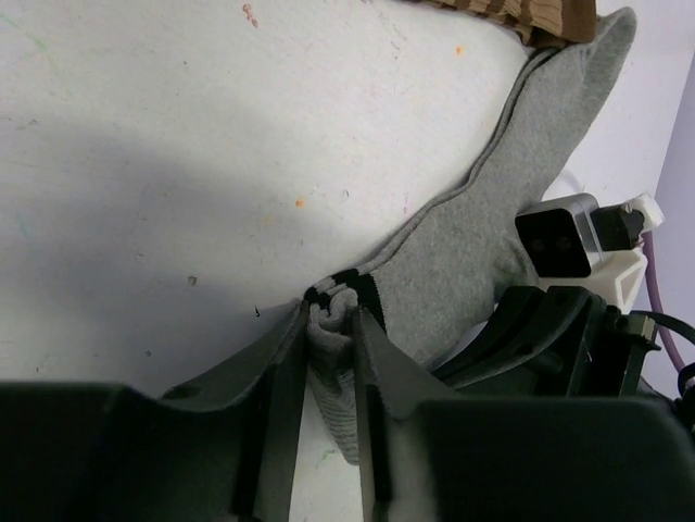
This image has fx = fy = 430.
**Question:** Does a tool sliding straight from the grey sock near <436, 282> to the brown sock near <544, 22> move toward the image's right edge?
**Answer:** yes

**Question:** If this photo were mirrored by mistake, on which side of the brown sock near <544, 22> would the grey sock near <436, 282> appear, left or right?
**Answer:** right

